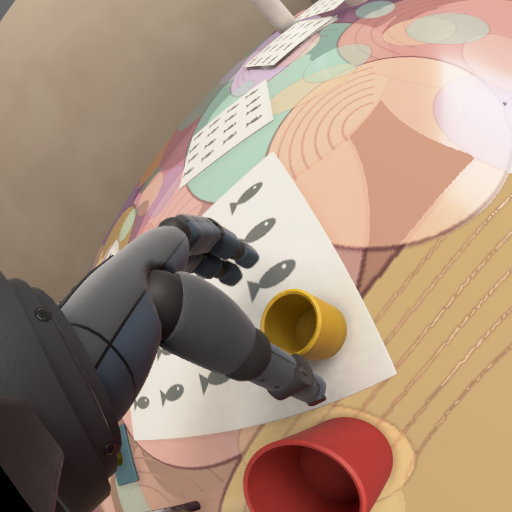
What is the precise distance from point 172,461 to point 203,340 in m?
0.263

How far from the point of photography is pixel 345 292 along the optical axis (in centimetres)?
16.6

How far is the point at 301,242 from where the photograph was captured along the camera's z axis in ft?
0.682

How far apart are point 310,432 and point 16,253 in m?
1.680

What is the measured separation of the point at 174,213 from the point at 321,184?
28.1 cm

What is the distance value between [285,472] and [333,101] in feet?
1.198

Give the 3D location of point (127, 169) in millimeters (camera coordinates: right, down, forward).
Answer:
(-640, -431, 1064)

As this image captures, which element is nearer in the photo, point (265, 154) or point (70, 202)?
point (265, 154)

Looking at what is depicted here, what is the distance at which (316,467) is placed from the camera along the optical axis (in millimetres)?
121

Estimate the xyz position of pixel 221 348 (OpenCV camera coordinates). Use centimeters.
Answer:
(-1.1, 3.0, 7.5)

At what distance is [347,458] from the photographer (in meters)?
0.075

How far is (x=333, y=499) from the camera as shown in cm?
10.2

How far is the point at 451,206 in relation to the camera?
0.132 metres

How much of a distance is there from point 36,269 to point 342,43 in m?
1.748

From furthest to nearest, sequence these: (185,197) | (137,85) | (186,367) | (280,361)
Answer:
(137,85), (185,197), (186,367), (280,361)

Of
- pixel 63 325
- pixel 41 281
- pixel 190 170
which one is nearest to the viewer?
pixel 63 325

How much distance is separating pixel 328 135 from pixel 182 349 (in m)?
0.251

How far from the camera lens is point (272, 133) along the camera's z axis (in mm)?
308

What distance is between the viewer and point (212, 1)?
2.262ft

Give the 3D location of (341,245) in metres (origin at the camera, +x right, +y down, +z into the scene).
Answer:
(0.066, -0.008, 0.183)

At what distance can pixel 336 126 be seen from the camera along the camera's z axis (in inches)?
9.20

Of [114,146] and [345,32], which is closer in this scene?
[345,32]

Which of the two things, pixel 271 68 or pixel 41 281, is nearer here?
pixel 271 68
